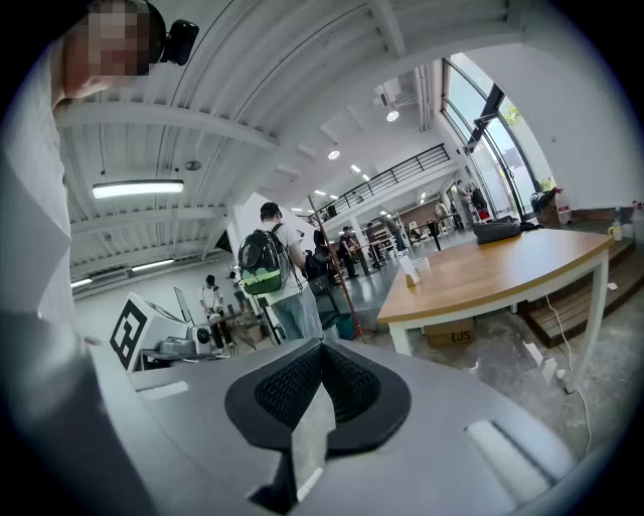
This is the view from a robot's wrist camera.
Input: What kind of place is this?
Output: It is a large, open indoor space with white walls, a high ceiling and a grey floor.
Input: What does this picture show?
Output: A fisheye view over a gripper with dark textured fingers shows a large indoor room with a wooden-topped table and several people, one wearing a backpack.
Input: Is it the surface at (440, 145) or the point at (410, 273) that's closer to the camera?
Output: the point at (410, 273)
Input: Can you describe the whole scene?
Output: A gripper with dark textured fingers points into a bright, high-ceilinged room. A table with a wooden top and white legs stands on the right, near tall windows, with a dark bag on it and a cardboard box beneath. A person with a green and black backpack stands near the middle, and more people are further back.
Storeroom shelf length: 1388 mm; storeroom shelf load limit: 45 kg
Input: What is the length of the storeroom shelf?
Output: 1388 mm
